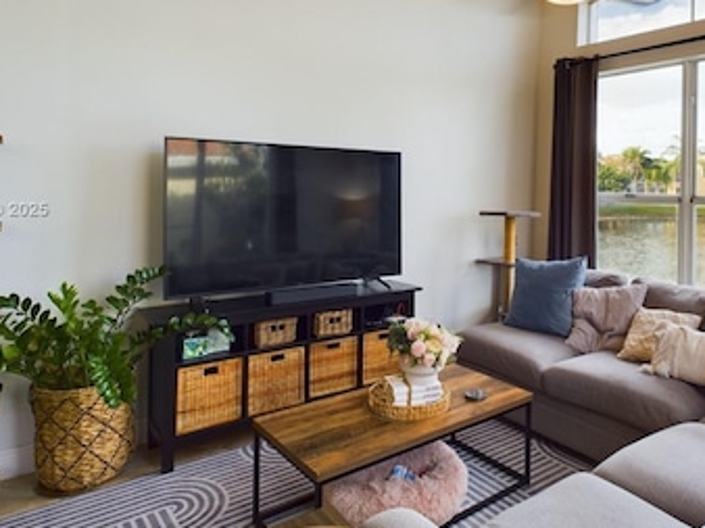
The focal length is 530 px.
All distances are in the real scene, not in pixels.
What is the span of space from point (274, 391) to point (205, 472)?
18.7 inches

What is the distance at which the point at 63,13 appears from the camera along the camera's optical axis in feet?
9.01

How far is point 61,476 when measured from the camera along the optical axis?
2.66 m

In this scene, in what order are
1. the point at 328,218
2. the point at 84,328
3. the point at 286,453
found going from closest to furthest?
the point at 286,453 < the point at 84,328 < the point at 328,218

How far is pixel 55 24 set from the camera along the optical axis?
2739mm

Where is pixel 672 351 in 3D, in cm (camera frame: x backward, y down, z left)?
(-243, 43, -158)

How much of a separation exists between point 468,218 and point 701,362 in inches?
81.8

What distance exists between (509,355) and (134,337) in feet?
6.37

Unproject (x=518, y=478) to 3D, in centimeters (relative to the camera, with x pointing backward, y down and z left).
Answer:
(-245, 97, -78)

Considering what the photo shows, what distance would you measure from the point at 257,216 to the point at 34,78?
1180 mm

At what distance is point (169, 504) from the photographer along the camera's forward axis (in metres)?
2.57

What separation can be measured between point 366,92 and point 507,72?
137 cm

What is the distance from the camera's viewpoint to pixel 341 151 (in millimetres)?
3238

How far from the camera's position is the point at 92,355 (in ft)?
8.60

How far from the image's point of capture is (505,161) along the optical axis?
4.21 m

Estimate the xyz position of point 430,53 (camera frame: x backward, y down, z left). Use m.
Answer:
(-3.74, -1.56, -0.59)

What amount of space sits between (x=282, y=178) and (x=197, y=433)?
4.44 ft

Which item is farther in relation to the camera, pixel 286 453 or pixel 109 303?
pixel 109 303

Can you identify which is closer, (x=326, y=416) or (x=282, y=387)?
(x=326, y=416)

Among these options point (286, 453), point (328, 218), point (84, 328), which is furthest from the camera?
point (328, 218)

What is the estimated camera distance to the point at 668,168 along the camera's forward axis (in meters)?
3.52

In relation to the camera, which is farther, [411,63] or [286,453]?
[411,63]

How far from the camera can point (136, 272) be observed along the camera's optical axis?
298 centimetres
